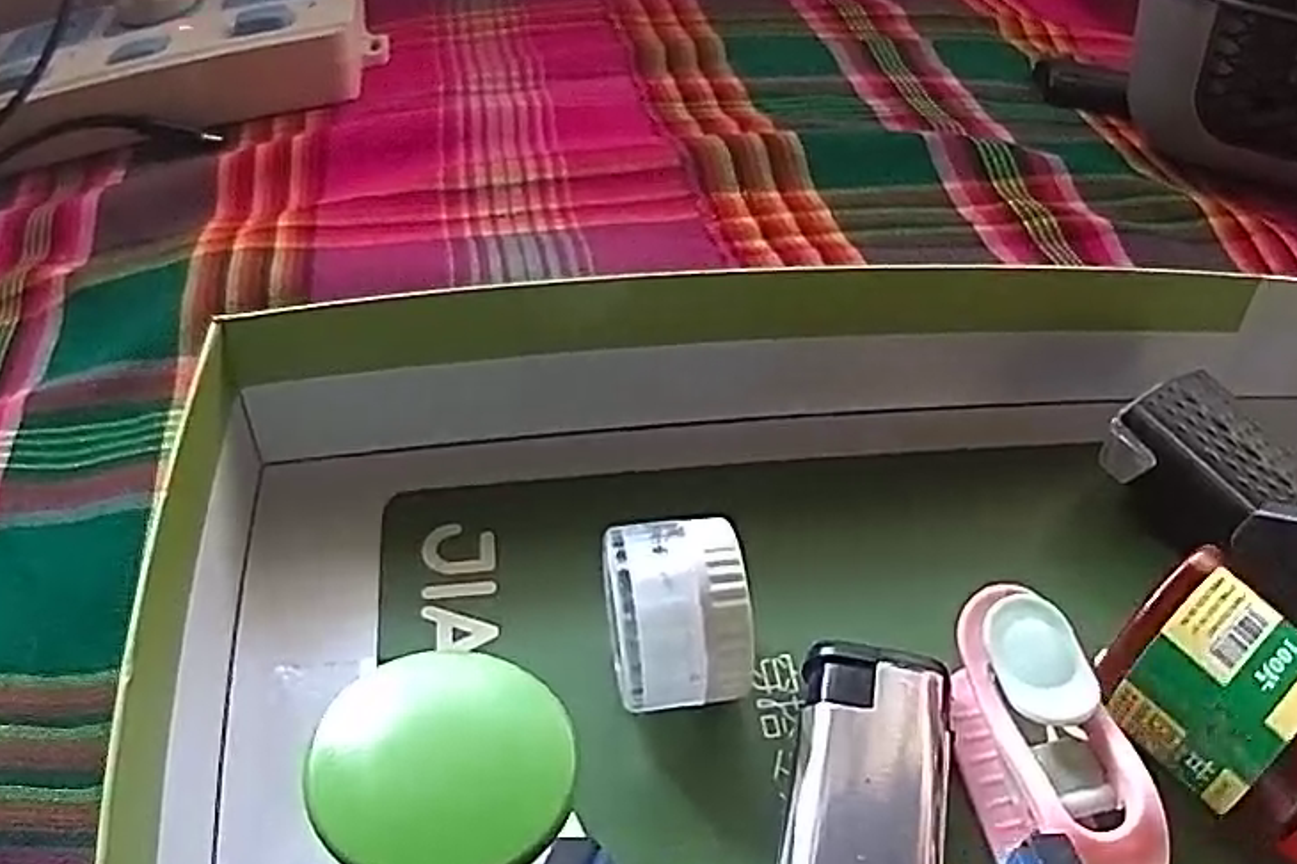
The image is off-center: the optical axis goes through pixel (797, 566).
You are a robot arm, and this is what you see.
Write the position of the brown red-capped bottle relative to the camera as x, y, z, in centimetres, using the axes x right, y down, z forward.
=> (6.7, 2.1, 14.5)
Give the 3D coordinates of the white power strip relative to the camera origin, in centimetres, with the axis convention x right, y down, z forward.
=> (-22.2, -14.3, 25.0)
